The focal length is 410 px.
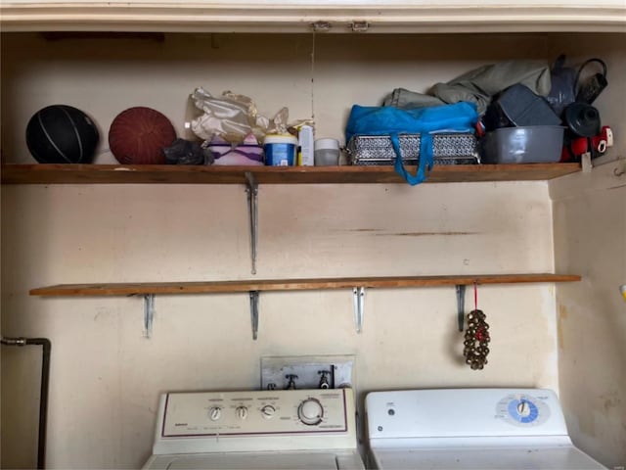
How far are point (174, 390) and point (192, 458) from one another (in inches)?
14.1

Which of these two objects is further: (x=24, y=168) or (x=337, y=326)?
(x=337, y=326)

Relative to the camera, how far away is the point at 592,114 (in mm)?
1347

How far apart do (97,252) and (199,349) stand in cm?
54

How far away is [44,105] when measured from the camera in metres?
1.60

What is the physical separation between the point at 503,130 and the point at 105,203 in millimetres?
1474

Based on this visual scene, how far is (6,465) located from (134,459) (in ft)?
1.53

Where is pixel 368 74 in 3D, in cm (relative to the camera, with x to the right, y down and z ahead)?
(23, -65, 168)

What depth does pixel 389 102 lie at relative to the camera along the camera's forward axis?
5.06 feet

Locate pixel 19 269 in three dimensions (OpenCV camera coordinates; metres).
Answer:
(-1.11, 0.13, 1.56)

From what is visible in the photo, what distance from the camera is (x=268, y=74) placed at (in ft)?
5.48

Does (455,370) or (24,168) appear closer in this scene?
(24,168)

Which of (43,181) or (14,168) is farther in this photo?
(43,181)

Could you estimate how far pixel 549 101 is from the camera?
1.42 metres

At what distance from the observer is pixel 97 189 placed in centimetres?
160

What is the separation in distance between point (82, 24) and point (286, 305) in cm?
112

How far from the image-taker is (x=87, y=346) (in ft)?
5.15

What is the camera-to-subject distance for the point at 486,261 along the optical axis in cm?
167

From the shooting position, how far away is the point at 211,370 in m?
1.60

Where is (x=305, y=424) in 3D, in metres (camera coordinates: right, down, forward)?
(-0.02, 0.61, 1.34)

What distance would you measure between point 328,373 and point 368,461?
332 millimetres
